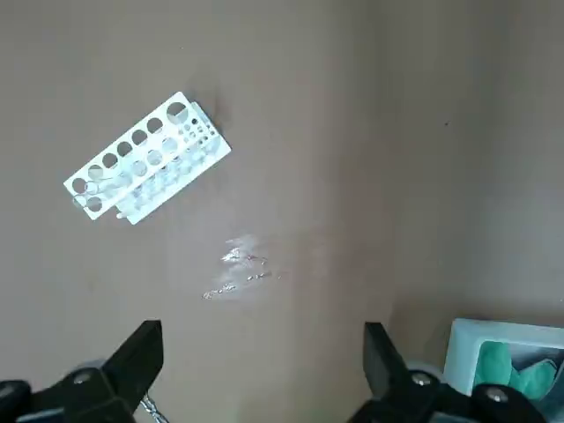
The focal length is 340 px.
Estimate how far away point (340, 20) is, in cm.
54.3
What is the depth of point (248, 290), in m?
0.622
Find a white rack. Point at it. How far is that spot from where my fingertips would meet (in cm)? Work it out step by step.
Where the fingertips would meet: pixel (265, 327), depth ≈ 15.6 cm
White rack: pixel (145, 159), depth ≈ 48.5 cm
Forward = object depth - fingertip depth = 48.5 - 15.6 = 32.9 cm
Right of the fingertips ≈ -18.8 cm
Down from the fingertips ≈ -13.2 cm
Straight-line distance = √(forward² + right² + down²) = √(32.9² + (-18.8)² + (-13.2)²) = 40.1 cm
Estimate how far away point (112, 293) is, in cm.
62.3
